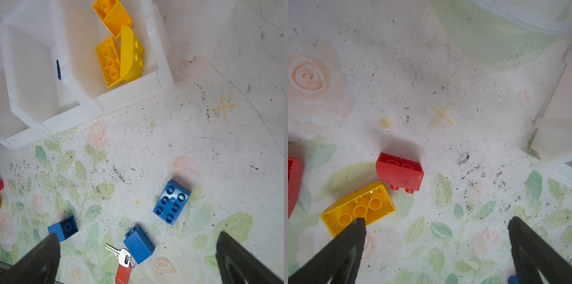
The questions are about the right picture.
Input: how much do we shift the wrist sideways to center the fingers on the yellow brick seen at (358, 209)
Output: Left: 8.2cm.
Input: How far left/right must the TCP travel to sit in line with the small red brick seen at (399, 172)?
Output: Left: 3.8cm.
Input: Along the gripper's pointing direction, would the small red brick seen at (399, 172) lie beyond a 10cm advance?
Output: No.
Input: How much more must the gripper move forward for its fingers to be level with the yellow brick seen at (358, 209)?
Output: 5.2cm.
